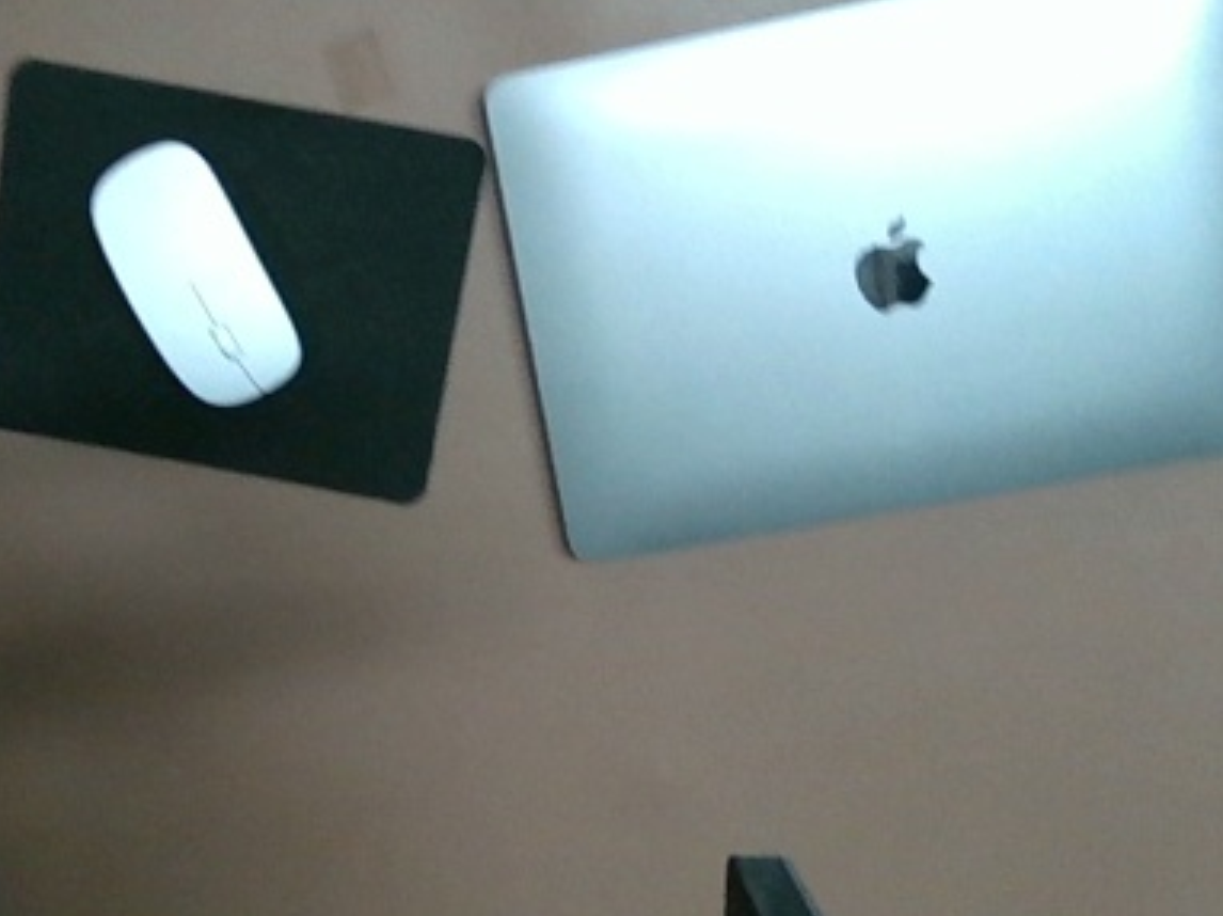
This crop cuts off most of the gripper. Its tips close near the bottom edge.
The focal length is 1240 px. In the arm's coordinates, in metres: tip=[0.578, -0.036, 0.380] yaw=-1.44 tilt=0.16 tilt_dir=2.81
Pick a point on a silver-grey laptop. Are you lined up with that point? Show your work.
Silver-grey laptop: pixel (930, 245)
Going straight down, the gripper lands at: (482, 363)
Gap right in the image ≈ 0.185 m
Gap up in the image ≈ 0.049 m
Image right, in the arm's axes = (cos(yaw), sin(yaw)) = (cos(-1.44), sin(-1.44)) = (0.130, -0.991)
Image up, in the arm's axes = (-sin(yaw), cos(yaw)) = (0.991, 0.130)
Move = gap right × image right + gap up × image up = 0.185 × (0.130, -0.991) + 0.049 × (0.991, 0.130) = (0.073, -0.177) m
New position = tip + move = (0.578, -0.036) + (0.073, -0.177) = (0.651, -0.213) m
Distance to move = √(0.073² + (-0.177)²) = 0.191 m
Lined up (within 0.02 m)? 0.191 ≥ 0.02, so no
